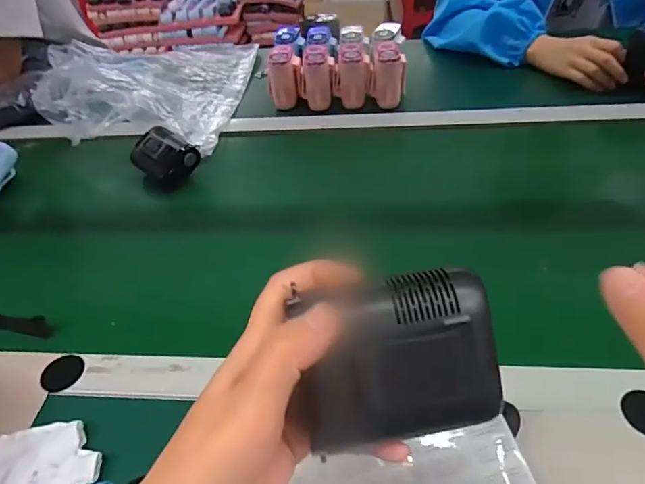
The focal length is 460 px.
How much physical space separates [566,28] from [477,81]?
0.292 metres

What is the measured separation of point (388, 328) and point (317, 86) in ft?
2.076

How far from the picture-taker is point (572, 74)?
736mm

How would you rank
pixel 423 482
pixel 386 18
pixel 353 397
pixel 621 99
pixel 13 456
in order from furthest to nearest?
pixel 386 18 → pixel 621 99 → pixel 13 456 → pixel 423 482 → pixel 353 397

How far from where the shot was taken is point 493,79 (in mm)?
898

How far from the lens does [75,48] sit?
864 millimetres

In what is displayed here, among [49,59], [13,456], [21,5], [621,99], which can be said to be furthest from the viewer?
[49,59]

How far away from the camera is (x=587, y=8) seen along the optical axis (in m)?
0.987

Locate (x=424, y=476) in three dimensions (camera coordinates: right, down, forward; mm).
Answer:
(72, 165, 326)

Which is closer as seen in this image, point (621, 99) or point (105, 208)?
point (621, 99)

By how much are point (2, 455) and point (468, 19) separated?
938mm

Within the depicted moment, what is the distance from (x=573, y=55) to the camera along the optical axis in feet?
2.423

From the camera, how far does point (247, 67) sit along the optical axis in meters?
0.926

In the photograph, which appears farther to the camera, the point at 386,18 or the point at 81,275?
the point at 386,18

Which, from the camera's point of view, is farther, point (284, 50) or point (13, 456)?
point (284, 50)

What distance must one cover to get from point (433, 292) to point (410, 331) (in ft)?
0.061

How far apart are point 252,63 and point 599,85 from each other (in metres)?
0.625

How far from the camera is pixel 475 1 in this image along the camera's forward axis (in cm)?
88.5

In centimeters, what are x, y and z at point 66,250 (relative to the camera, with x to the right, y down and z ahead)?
(-48.3, 1.6, 87.4)

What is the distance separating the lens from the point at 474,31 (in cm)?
84.7

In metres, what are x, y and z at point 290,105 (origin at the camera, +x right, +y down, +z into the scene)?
(-0.055, -0.231, 0.782)

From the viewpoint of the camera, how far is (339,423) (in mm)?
175

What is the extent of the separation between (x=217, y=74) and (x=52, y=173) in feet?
1.300
